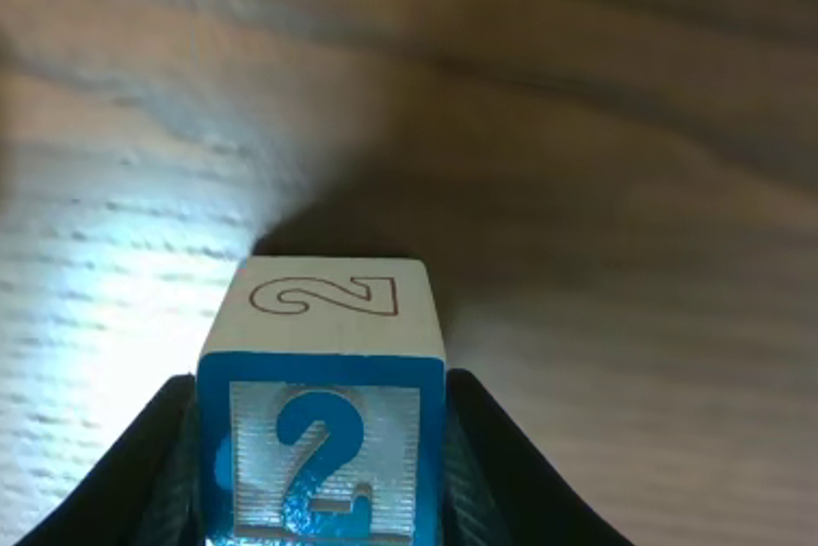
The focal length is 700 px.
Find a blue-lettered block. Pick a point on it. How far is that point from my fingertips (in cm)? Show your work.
Where the fingertips would meet: pixel (308, 428), depth ≈ 9.5 cm
Blue-lettered block: pixel (323, 358), depth ≈ 8.3 cm
Ahead = object depth − fingertip depth = 8.3 − 9.5 = -1.2 cm
Right of the fingertips ≈ 0.2 cm
Down from the fingertips ≈ -1.3 cm
Total distance = √(ahead² + right² + down²) = √((-1.2)² + 0.2² + (-1.3)²) = 1.8 cm
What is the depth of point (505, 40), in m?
0.10
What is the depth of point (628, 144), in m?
0.10
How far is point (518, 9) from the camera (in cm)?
10.1
